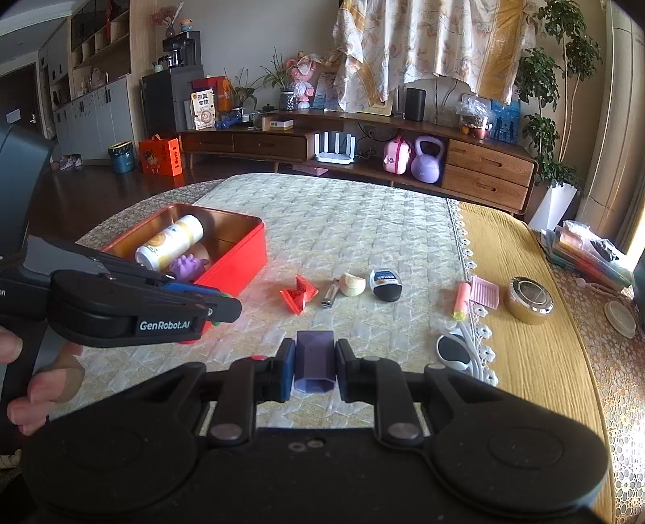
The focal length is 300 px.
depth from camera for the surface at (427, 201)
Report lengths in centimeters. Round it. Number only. 59
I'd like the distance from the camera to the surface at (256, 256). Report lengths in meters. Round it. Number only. 0.38
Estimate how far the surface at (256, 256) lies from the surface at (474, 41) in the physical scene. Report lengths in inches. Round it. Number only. 70
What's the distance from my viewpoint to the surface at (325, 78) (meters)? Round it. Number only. 1.71
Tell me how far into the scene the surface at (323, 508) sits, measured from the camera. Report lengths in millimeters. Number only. 37
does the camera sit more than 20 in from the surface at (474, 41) Yep.
